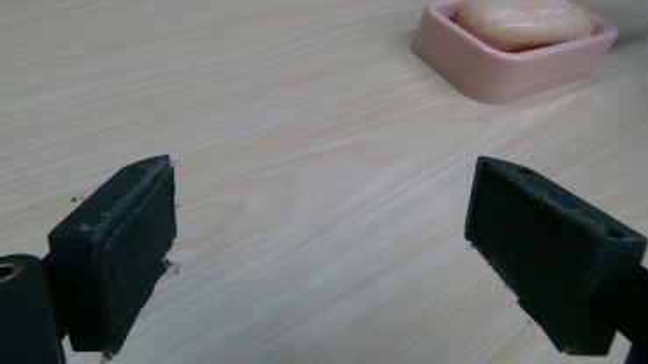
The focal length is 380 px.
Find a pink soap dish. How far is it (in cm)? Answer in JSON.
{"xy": [496, 76], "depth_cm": 23.9}
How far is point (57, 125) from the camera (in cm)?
21.4
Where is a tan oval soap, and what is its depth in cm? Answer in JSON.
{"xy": [518, 20], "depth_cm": 24.7}
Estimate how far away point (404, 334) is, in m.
0.15
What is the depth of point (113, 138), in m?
0.21
